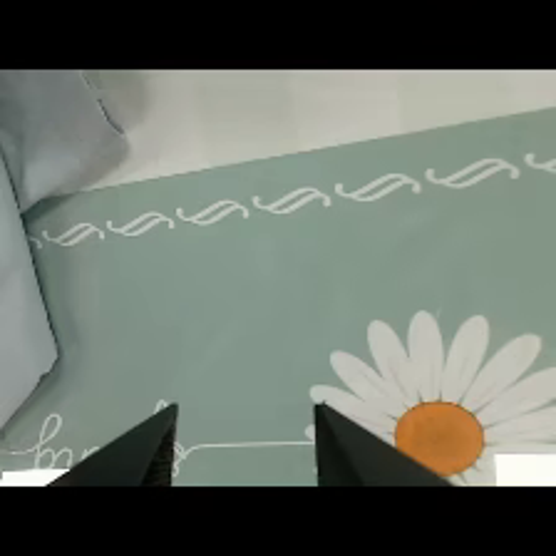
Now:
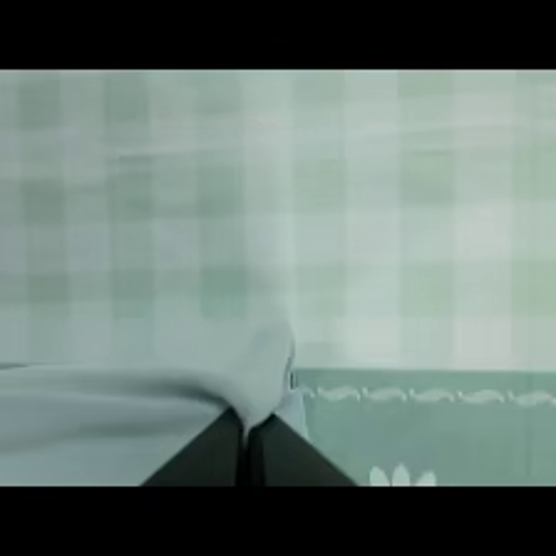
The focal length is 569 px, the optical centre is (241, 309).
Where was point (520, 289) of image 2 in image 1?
out of view
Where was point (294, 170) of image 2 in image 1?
out of view
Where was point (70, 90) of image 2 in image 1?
out of view
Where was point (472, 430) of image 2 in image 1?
out of view
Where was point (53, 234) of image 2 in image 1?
out of view
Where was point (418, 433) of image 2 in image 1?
[464, 276]
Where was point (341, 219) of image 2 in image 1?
out of view
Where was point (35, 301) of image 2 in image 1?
out of view
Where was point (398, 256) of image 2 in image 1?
out of view
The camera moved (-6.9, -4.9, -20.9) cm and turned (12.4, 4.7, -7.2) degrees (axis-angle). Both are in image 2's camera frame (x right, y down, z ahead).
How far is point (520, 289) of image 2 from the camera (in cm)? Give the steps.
Same point in image 1: out of view, so can't triangulate
Depth by eye ≈ 42.4 cm
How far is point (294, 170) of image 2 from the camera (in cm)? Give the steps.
Same point in image 1: out of view, so can't triangulate
Depth by eye ≈ 45.0 cm
